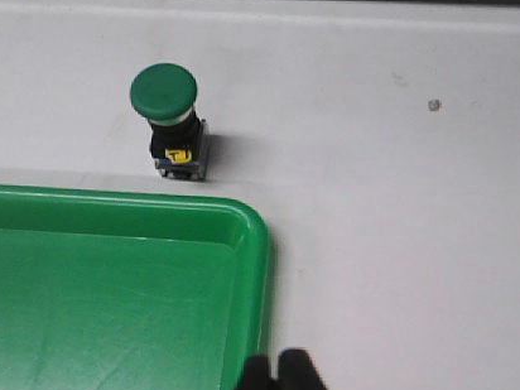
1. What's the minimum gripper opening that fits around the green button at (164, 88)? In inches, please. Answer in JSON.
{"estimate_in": 1.4}
